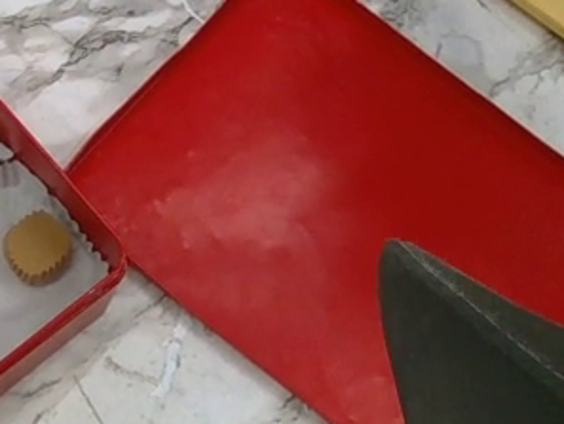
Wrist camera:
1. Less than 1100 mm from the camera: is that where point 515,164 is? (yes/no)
Yes.
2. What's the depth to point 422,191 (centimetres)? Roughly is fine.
It's roughly 45 cm from the lens.
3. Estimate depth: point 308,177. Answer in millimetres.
430 mm.
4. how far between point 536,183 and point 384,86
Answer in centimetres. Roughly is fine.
roughly 10 cm
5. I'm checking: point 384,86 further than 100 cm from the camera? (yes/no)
No.
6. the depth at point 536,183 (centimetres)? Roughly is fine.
The depth is 47 cm.
